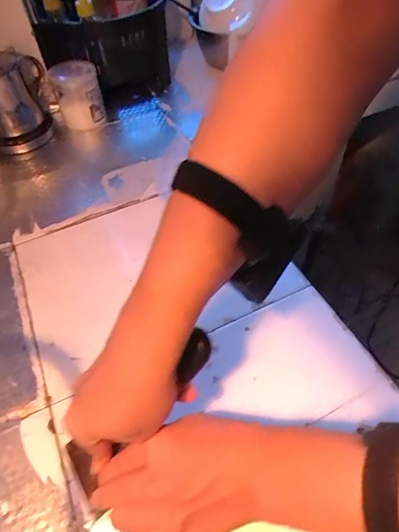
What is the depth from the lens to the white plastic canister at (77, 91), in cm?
69.5
